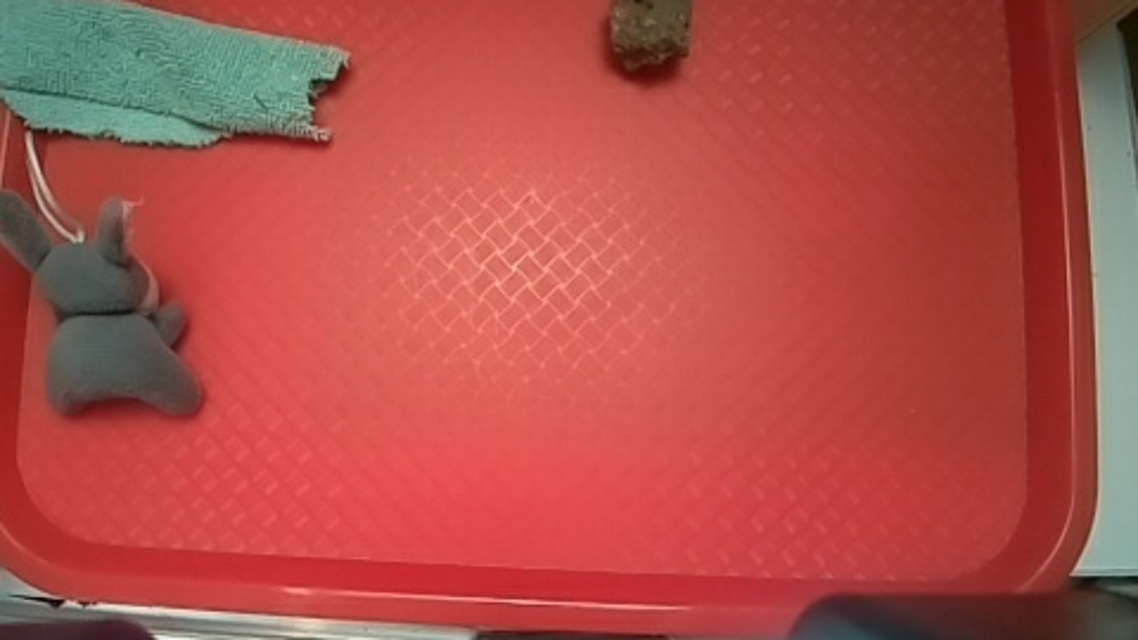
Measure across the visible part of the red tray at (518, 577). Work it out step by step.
Physical size ≈ 38.1 cm
Edge pixels: (62, 206), (1088, 252)
Size in the image = √((1088 − 62)² + (252 − 206)²) = 1027 px
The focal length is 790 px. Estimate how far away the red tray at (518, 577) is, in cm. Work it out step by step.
Distance from the camera = focal length × physical size ÷ size in the image = 790 × 38.1 ÷ 1027 = 29.3 cm
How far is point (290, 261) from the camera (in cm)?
29.3
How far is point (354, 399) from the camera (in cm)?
28.7
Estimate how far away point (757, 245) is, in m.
0.286
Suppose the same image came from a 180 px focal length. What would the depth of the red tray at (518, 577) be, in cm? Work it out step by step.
Distance from the camera = focal length × physical size ÷ size in the image = 180 × 38.1 ÷ 1027 = 6.7 cm
